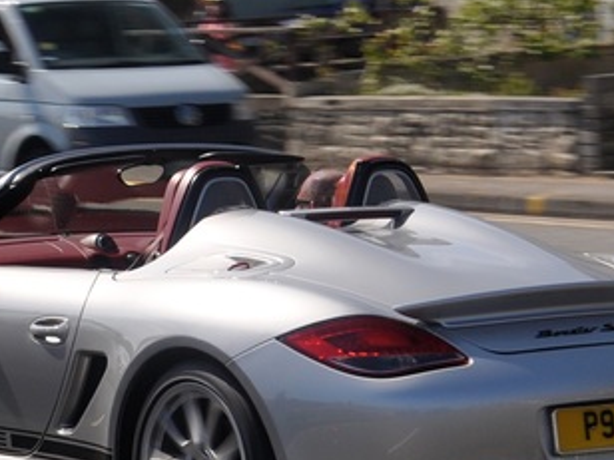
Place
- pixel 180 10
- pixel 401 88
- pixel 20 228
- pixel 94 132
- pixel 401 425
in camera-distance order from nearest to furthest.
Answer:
pixel 401 425
pixel 20 228
pixel 94 132
pixel 401 88
pixel 180 10

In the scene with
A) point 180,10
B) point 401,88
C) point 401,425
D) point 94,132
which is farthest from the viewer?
point 180,10

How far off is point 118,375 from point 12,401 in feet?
1.84

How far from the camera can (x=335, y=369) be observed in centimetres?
581

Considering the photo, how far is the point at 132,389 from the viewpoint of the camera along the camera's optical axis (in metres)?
6.32

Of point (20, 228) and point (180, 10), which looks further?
point (180, 10)

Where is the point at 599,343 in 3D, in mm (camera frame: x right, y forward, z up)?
(782, 6044, -304)

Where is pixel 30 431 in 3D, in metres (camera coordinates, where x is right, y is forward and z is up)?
(-0.82, 6.72, -0.60)

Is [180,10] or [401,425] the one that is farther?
[180,10]

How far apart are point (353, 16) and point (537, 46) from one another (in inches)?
119

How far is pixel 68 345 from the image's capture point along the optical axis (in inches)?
258

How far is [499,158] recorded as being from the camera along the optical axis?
21.5 meters

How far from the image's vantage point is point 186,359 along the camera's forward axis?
20.2 ft

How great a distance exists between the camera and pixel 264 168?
717 centimetres

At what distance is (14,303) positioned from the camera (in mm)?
6810

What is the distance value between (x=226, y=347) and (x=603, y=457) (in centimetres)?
104

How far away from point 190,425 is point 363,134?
54.0ft

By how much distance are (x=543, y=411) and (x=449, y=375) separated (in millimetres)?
266

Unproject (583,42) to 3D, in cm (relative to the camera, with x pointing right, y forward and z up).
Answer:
(279, 2273, 189)

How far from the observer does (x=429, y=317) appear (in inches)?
233

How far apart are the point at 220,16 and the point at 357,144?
5804mm

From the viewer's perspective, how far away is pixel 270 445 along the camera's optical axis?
232 inches

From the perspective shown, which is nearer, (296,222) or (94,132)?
(296,222)
